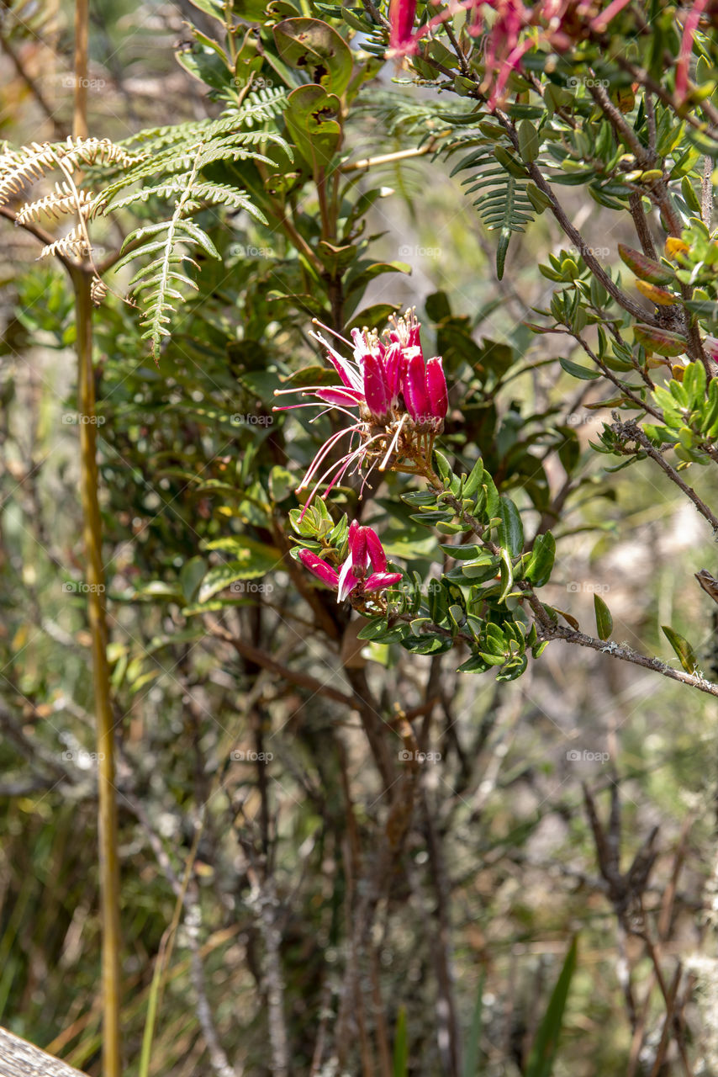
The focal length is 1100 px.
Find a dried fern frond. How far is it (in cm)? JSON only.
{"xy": [57, 204], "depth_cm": 36.6}
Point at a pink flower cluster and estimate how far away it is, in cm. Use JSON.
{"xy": [376, 435], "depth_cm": 34.6}
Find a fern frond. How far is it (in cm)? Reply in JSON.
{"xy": [191, 191], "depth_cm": 34.6}
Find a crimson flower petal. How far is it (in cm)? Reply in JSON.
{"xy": [417, 390], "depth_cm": 34.3}
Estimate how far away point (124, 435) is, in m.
0.58
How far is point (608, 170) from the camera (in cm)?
32.6
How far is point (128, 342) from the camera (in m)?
0.53
